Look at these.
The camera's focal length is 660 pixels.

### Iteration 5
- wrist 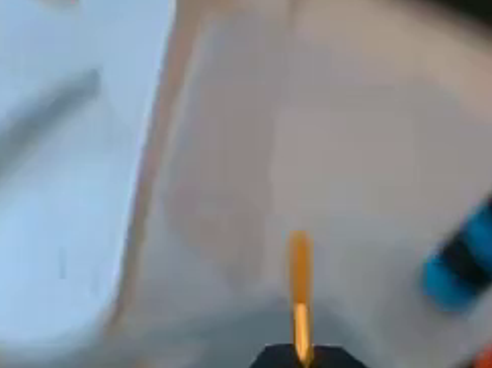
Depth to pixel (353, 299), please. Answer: About 0.309 m from the camera.
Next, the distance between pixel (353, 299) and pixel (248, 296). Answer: That's roughly 0.055 m.

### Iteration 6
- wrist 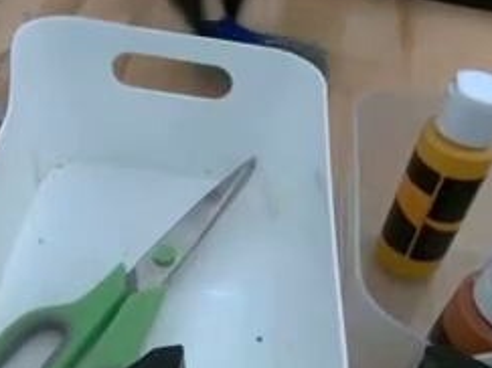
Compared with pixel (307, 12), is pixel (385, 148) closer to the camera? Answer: Yes.
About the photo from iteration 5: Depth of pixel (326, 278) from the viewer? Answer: Close to 0.313 m.
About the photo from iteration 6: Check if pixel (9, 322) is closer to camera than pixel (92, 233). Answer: Yes.

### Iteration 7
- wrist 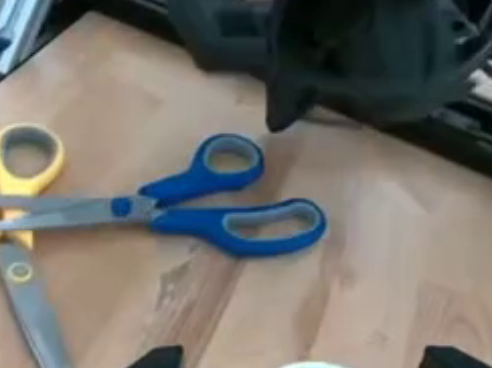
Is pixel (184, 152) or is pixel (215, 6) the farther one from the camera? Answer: I think pixel (184, 152).
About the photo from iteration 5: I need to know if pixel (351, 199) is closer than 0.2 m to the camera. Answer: No.

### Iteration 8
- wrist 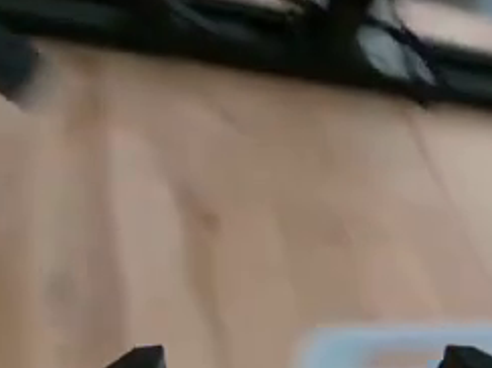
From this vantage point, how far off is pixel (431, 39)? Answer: I'd estimate 0.583 m.
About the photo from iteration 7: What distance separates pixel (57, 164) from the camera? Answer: Maybe 0.349 m.
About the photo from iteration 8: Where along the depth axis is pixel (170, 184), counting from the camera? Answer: I'd estimate 0.368 m.
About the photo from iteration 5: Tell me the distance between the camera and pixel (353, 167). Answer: It's roughly 0.382 m from the lens.
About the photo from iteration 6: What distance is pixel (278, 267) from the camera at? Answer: The depth is 0.306 m.
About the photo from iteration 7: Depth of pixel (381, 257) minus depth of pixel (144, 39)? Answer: Roughly -0.104 m.
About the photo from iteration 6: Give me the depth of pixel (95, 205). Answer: It's roughly 0.323 m from the lens.
